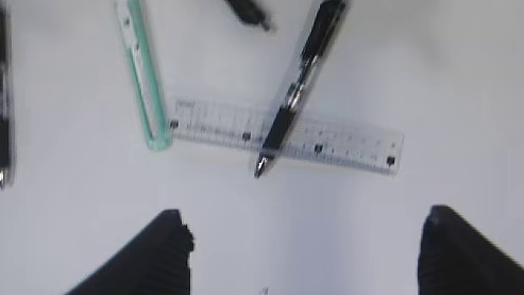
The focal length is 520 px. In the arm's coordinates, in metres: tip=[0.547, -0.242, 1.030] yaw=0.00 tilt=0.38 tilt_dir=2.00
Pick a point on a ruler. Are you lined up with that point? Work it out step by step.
Ruler: pixel (335, 135)
Where the gripper would land: (351, 123)
Error right in the picture ≈ -0.011 m
Error up in the picture ≈ -0.009 m
Picture right, in the arm's axes = (cos(yaw), sin(yaw)) = (cos(0.00), sin(0.00)) = (1.000, 0.000)
Picture up, in the arm's axes = (-sin(yaw), cos(yaw)) = (0.000, 1.000)
Move = error right × picture right + error up × picture up = -0.011 × (1.000, 0.000) + (-0.009) × (0.000, 1.000) = (-0.011, -0.009) m
New position = tip + move = (0.547, -0.242) + (-0.011, -0.009) = (0.536, -0.251) m
Distance to move = √((-0.011)² + (-0.009)²) = 0.014 m
Lined up (within 0.02 m)? 0.014 < 0.02, so yes
